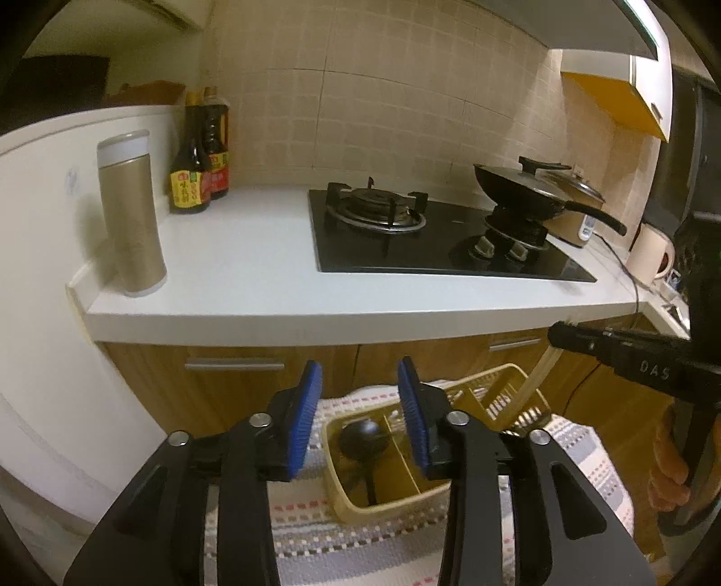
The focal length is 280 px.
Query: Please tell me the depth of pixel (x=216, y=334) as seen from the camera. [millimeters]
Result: I'd estimate 292 millimeters.
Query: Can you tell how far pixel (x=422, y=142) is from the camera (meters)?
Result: Estimated at 0.754 meters.
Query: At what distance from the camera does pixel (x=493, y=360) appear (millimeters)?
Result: It's roughly 488 millimeters from the lens.
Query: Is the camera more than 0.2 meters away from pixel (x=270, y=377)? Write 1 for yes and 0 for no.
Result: 1
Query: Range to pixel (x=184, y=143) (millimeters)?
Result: Close to 423 millimeters.
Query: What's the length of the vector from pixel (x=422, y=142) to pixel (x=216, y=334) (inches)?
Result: About 31.2 inches.
